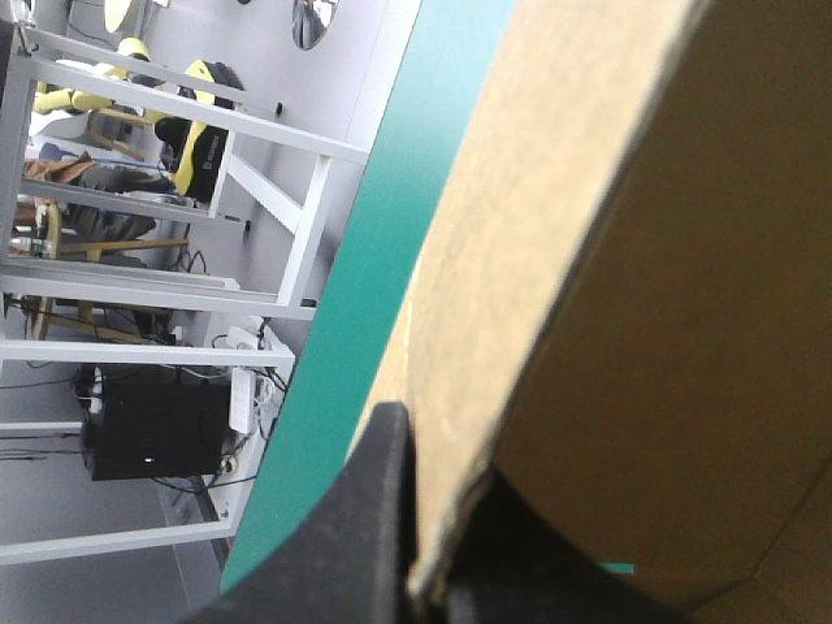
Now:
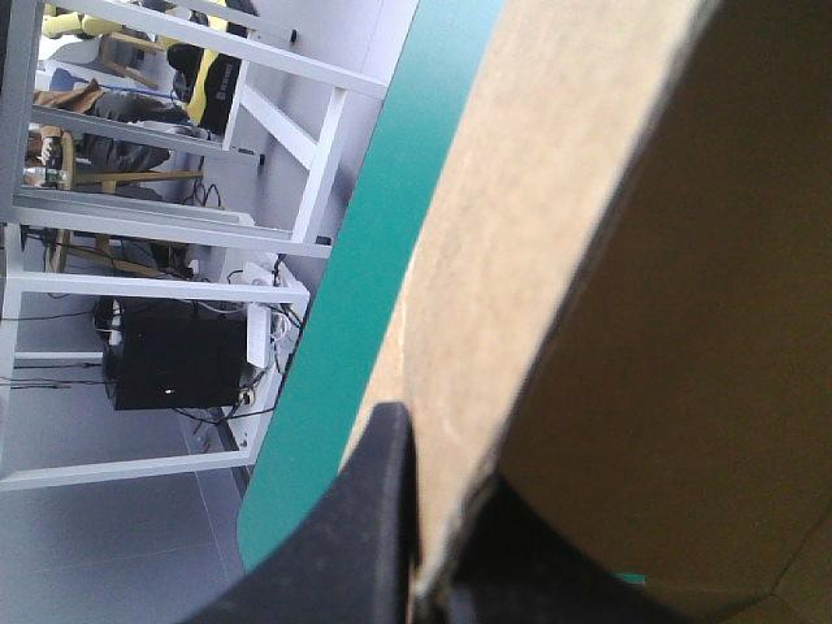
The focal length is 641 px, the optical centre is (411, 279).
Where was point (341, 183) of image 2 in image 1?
[326, 247]
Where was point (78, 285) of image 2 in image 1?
[59, 352]
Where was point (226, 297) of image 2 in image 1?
[210, 361]
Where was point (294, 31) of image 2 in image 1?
[280, 104]
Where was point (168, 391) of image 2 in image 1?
[148, 460]
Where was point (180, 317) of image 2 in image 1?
[162, 383]
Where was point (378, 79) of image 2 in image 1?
[361, 147]
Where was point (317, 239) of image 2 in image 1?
[303, 302]
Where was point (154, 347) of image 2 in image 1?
[134, 415]
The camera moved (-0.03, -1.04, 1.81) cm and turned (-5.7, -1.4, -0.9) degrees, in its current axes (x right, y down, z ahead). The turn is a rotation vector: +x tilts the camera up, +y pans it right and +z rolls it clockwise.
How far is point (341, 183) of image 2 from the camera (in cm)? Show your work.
In image 1: (326, 247)
Lens distortion: small
With the camera's turn undone = (326, 247) rotated by (5.7, 1.4, 0.9) degrees = (342, 182)
Shift in x = 342 − 341 = 1 px, too small to triangulate
Depth by eye ≈ 210.8 cm
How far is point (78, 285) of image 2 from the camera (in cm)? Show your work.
In image 1: (59, 352)
Lens distortion: small
With the camera's turn undone = (59, 352) rotated by (5.7, 1.4, 0.9) degrees = (81, 282)
Shift in x = 81 − 78 = 3 px, too small to triangulate
Depth by eye ≈ 184.4 cm
